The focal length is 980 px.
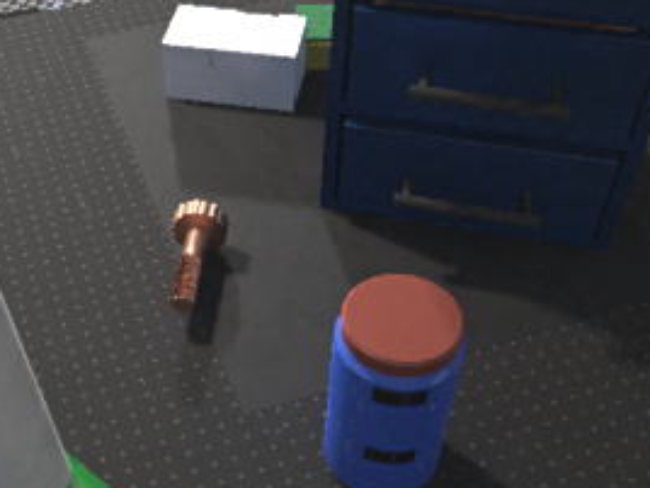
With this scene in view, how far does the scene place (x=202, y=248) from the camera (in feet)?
2.648

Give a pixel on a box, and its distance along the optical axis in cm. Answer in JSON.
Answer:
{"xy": [236, 57], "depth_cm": 95.6}

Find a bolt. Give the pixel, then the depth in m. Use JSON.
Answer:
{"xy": [200, 241], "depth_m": 0.809}

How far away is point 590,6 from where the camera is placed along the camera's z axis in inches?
27.79

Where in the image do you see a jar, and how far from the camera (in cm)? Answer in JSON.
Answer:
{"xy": [391, 384], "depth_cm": 59.4}

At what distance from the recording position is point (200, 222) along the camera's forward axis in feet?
2.688

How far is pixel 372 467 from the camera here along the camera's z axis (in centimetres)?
65.7

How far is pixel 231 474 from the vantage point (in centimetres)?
69.1

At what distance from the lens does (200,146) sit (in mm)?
948

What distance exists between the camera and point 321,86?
3.369 feet

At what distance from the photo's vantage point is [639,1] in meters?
0.698
